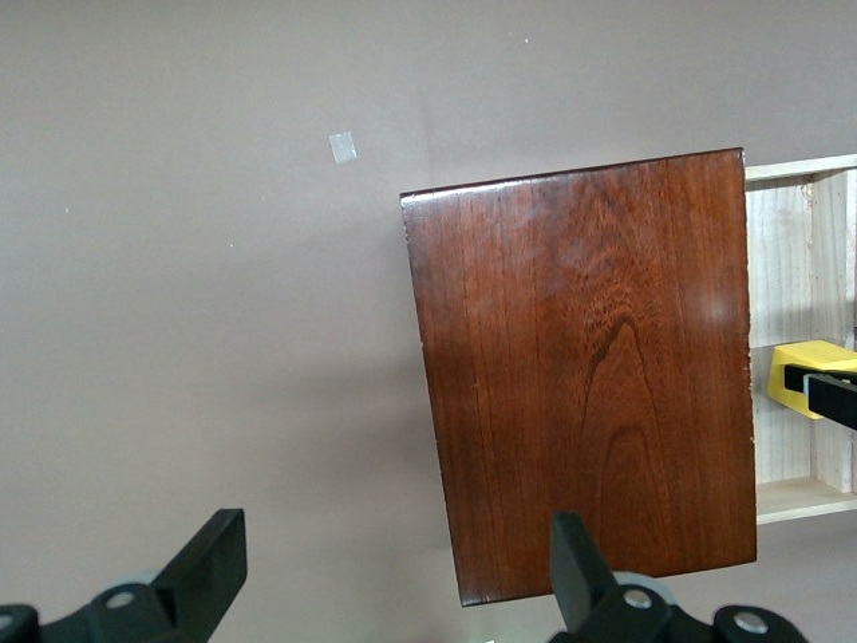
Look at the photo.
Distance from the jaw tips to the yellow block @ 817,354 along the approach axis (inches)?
11.2in

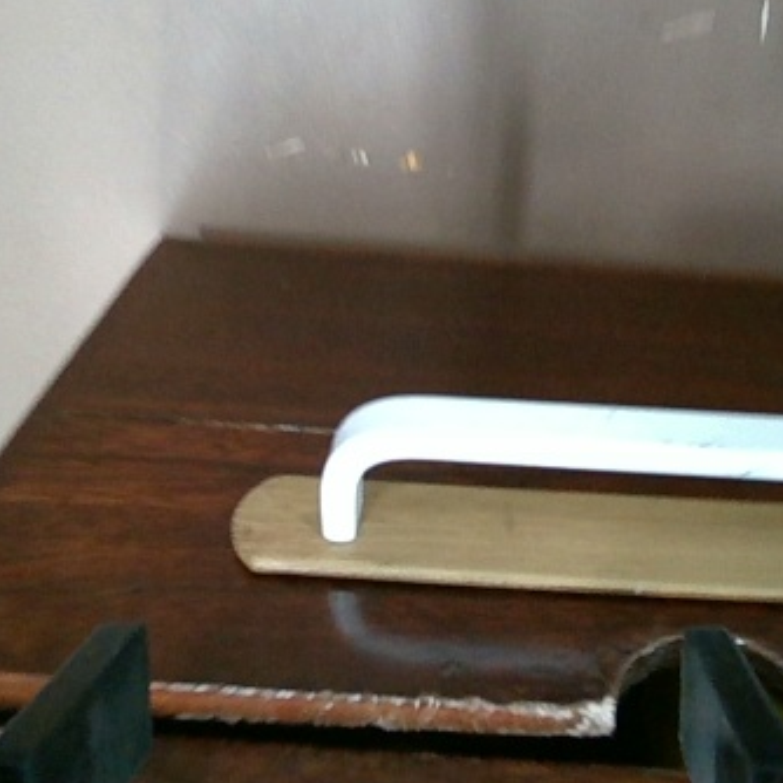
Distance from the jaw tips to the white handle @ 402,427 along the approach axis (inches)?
0.7in

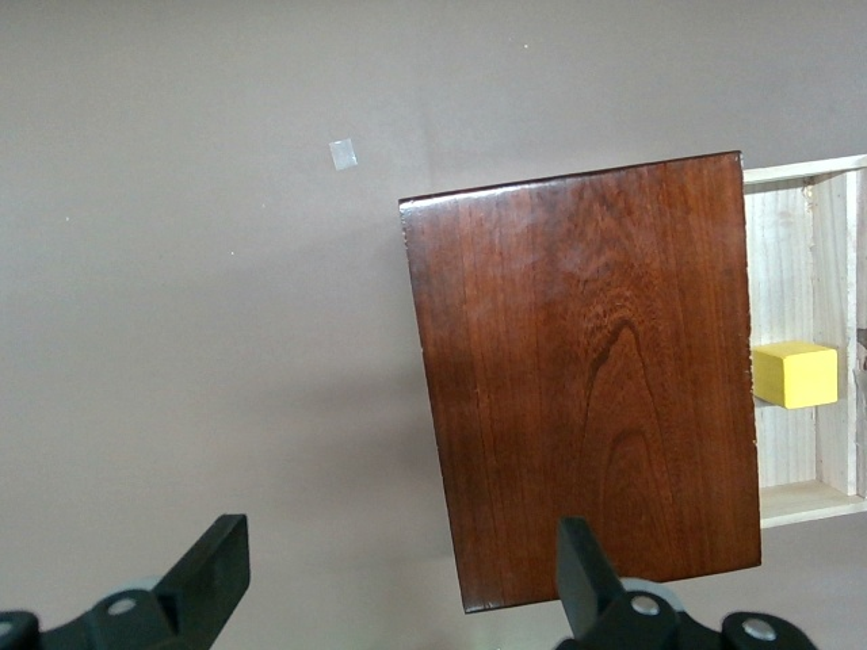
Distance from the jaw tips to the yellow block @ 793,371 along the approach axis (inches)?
11.6in

